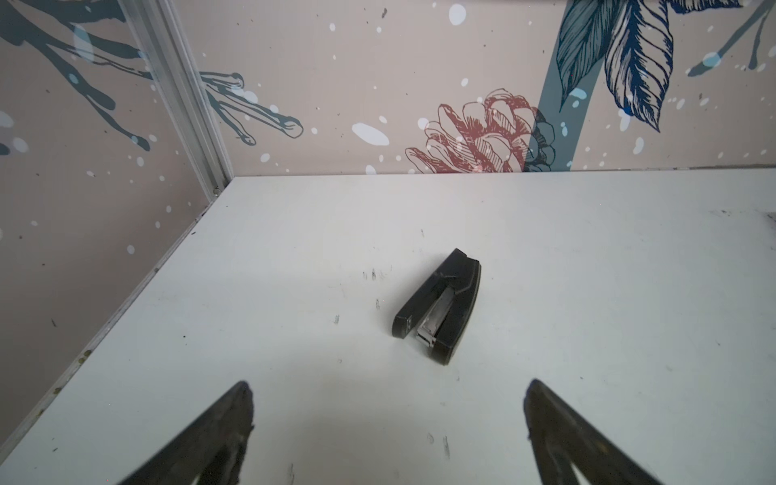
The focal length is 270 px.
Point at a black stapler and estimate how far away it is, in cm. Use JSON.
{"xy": [440, 305], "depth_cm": 23.3}
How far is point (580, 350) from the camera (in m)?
0.23
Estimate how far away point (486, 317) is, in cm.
25.1
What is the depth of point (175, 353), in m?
0.23
